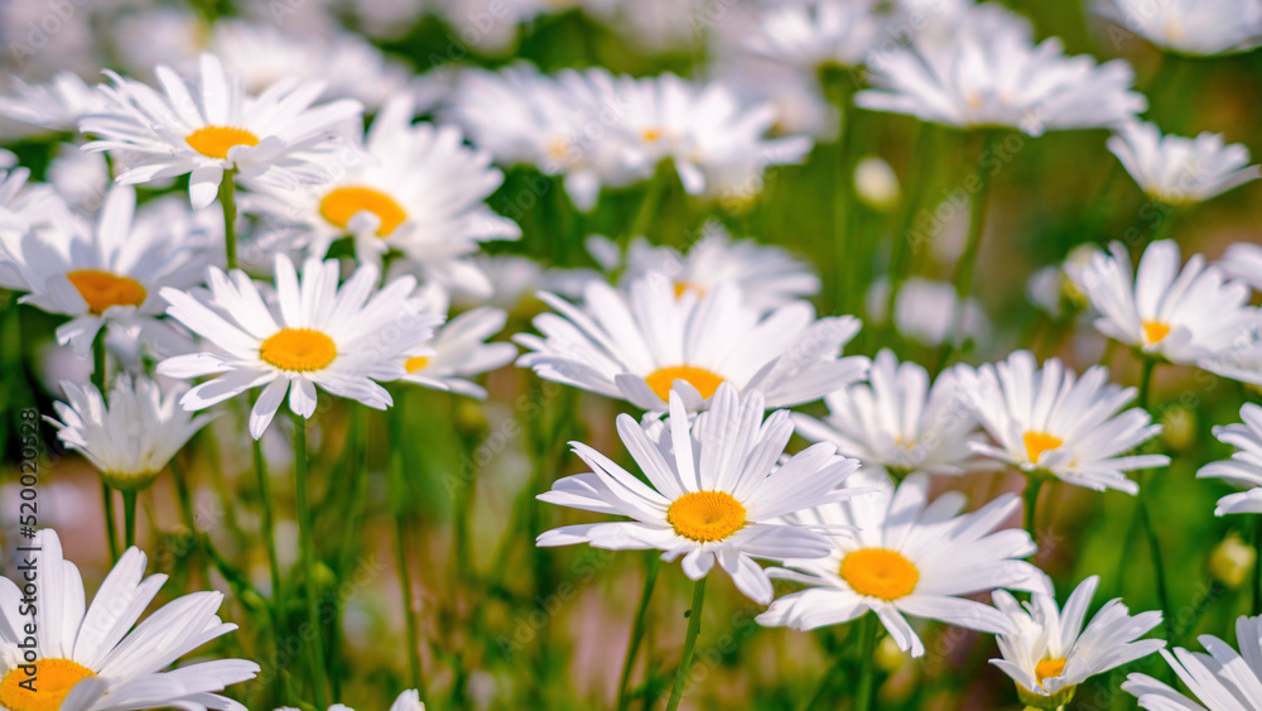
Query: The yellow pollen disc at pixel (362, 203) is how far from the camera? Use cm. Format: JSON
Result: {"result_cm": 31.3}
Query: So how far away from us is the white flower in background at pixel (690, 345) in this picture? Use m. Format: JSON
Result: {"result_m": 0.292}
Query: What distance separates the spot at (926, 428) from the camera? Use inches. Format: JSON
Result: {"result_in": 11.3}
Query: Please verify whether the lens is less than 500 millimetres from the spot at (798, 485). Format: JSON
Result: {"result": true}
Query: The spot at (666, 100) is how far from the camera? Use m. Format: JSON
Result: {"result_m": 0.372}
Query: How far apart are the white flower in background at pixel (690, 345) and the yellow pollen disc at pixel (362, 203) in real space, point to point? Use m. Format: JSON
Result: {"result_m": 0.077}
